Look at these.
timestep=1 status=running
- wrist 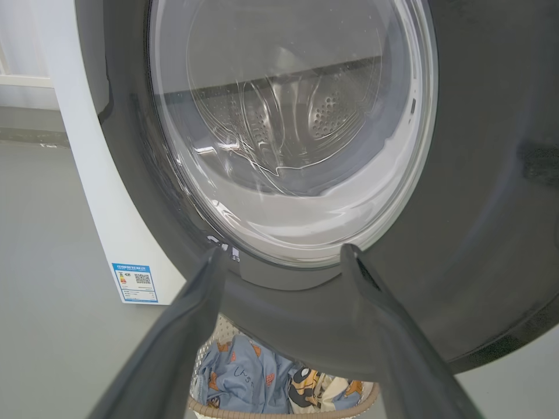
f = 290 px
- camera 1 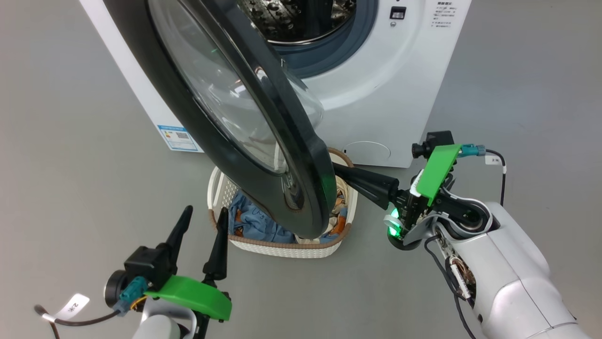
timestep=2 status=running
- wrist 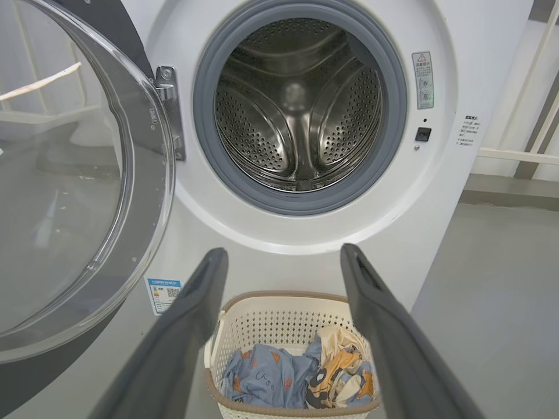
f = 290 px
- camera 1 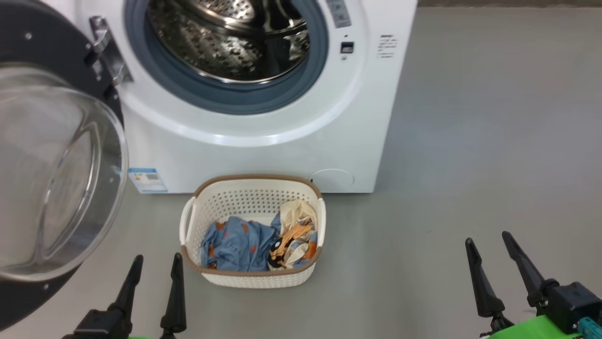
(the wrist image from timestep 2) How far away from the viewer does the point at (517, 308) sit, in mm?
717 mm
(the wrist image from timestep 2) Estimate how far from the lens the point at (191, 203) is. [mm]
489 mm
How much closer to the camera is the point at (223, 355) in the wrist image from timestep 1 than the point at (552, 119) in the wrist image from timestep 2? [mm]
695 mm
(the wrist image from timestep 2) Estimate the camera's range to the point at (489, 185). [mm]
1279 mm
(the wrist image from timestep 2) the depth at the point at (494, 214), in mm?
1160 mm
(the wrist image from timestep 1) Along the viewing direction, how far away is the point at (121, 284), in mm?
540 mm
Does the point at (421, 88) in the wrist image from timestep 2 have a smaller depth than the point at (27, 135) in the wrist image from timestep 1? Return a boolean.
true
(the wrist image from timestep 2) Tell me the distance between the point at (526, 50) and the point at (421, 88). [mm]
1138 mm
